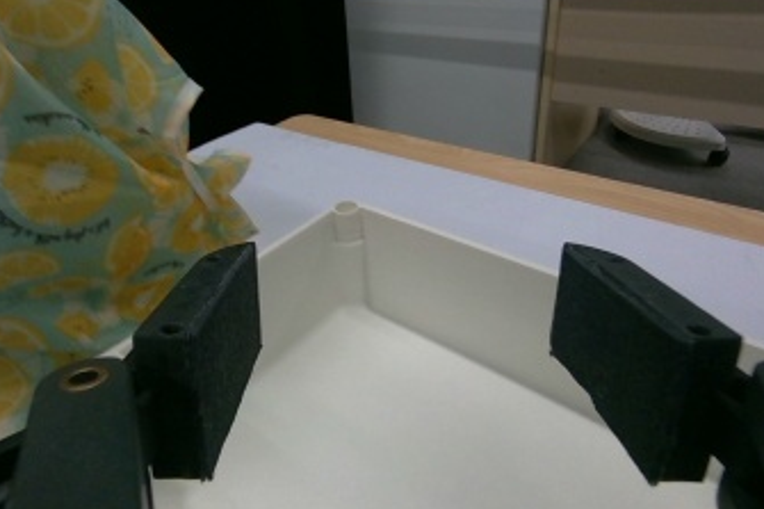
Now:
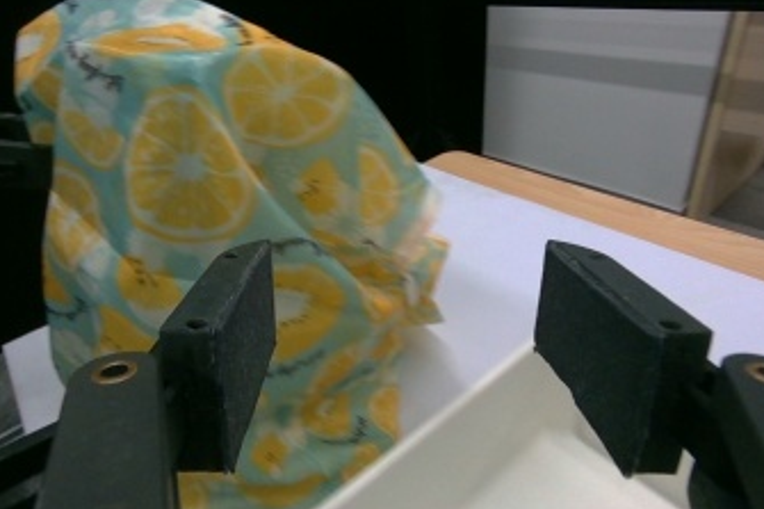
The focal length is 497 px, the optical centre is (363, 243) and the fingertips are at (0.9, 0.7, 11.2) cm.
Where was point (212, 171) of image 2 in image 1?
out of view
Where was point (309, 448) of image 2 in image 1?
[121, 327]
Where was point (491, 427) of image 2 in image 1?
[282, 295]
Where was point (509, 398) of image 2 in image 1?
[295, 270]
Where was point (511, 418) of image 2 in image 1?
[303, 290]
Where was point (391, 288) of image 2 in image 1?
[171, 173]
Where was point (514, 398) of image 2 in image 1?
[300, 270]
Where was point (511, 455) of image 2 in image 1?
[312, 326]
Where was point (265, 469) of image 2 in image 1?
[74, 336]
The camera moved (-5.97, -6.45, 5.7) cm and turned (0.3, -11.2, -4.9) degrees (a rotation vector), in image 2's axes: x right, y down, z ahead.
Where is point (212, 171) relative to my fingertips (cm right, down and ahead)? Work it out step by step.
In image 1: out of view, so can't triangulate
Depth ≈ 18.8 cm
Right of the camera = (x − centre x) × depth ÷ focal length = (212 − 363) × 18.8 ÷ 497 = -5.7 cm
Down from the camera = (y − centre y) × depth ÷ focal length = (171 − 243) × 18.8 ÷ 497 = -2.7 cm
From the fingertips = (right, down, depth) − fingertips = (-5.7, -2.7, 18.8) − (0.9, 0.7, 11.2) = (-6.6, -3.4, 7.6) cm
Between the fingers? no
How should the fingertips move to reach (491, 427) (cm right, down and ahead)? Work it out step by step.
In image 1: (282, 295)
Lens distortion: small
Corrected for the turn = (282, 295) rotated by (-0.3, 11.2, 4.9) degrees = (376, 294)
Shift in y = 294 − 427 = -133 px
Pixels from centre = 294 − 243 = 51 px
Depth = (focal length × move down − pixels from centre × move ahead) ÷ shift = (497 × (-6.45) − 51 × 5.7) ÷ (-133) = (-3205.65 − 290.7) ÷ (-133) = -3496.35 ÷ (-133) = 26.3 cm
Right of the camera = (x − centre x) × depth ÷ focal length = (491 − 363) × 26.3 ÷ 497 = 6.8 cm
Down from the camera = (y − centre y) × depth ÷ focal length = (427 − 243) × 26.3 ÷ 497 = 9.7 cm
From the fingertips = (right, down, depth) − fingertips = (6.8, 9.7, 26.3) − (0.9, 0.7, 11.2) = (5.9, 9.0, 15.1) cm
Between the fingers? no
